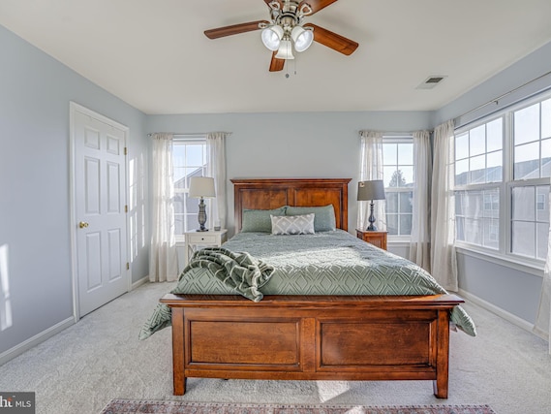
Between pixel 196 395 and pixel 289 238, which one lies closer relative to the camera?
pixel 196 395

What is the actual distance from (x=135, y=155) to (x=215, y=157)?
1.12 meters

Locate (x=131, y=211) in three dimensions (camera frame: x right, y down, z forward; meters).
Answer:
(-1.97, 0.07, 3.89)

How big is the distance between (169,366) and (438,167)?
3903 millimetres

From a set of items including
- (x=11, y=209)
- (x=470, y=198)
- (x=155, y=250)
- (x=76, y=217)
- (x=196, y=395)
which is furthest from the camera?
(x=155, y=250)

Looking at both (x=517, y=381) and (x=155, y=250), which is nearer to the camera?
(x=517, y=381)

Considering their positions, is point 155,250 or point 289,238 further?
point 155,250

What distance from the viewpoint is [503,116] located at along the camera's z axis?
2.98m

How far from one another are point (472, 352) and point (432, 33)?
255 cm

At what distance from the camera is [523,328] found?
102 inches

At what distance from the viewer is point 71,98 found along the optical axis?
9.38 feet

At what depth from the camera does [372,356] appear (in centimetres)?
165

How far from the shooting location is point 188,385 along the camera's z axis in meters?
1.83

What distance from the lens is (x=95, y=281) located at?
10.4 feet

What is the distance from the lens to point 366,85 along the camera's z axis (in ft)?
10.8

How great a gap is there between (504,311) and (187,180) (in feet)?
14.0

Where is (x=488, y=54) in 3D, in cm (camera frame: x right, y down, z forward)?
(197, -140, 259)

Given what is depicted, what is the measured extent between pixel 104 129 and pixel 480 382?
4221 millimetres

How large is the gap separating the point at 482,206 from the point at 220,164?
3454 mm

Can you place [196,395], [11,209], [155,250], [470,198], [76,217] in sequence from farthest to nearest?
[155,250]
[470,198]
[76,217]
[11,209]
[196,395]

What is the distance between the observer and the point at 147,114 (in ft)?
14.3

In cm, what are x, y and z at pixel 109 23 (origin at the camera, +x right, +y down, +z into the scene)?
(-125, -138, 215)

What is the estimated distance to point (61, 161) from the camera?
2719 millimetres
